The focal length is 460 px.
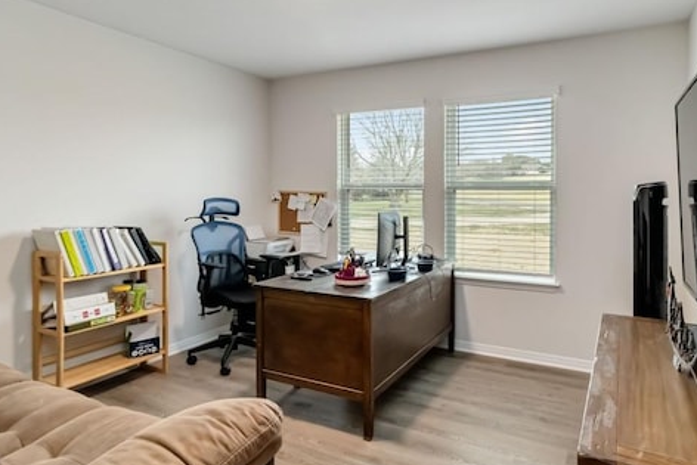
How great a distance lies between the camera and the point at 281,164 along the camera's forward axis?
4.65 meters

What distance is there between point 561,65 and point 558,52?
10 cm

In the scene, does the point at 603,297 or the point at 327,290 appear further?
the point at 603,297

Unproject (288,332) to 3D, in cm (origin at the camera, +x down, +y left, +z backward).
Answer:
(58, 33, -266)

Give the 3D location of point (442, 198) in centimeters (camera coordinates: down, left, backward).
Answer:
(-28, -79, -374)

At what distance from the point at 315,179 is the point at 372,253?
0.92 metres

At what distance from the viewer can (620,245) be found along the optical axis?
3064mm

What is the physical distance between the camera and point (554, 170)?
331 cm

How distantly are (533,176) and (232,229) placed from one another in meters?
2.45

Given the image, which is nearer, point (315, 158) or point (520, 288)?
point (520, 288)

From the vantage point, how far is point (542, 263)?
11.2 ft

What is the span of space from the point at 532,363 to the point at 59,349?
3.14m

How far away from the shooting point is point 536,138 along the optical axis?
339cm

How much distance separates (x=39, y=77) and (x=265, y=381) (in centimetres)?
231

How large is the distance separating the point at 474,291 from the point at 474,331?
0.33m

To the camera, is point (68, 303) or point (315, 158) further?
point (315, 158)

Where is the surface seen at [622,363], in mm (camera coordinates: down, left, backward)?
(403, -840, -1333)

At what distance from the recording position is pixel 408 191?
3957mm

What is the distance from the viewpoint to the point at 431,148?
3772 mm

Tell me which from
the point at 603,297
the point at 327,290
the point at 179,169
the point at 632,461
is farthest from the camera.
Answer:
the point at 179,169

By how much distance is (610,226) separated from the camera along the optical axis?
3098 mm

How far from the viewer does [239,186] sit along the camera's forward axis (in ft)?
14.4

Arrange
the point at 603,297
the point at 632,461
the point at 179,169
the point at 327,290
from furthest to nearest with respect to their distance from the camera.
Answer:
1. the point at 179,169
2. the point at 603,297
3. the point at 327,290
4. the point at 632,461
